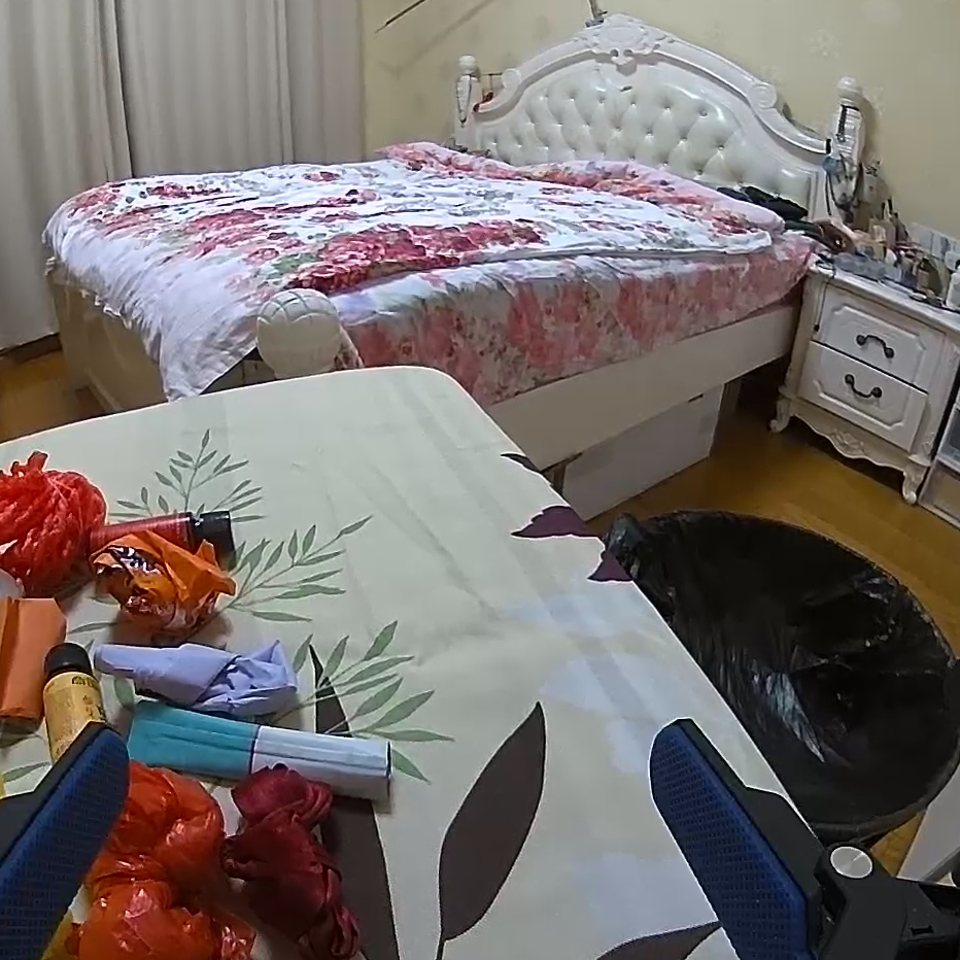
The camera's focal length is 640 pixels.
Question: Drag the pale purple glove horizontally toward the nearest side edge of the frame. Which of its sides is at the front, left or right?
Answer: Left.

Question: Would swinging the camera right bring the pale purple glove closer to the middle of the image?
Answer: No.

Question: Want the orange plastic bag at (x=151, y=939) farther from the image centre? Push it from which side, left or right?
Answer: Right.

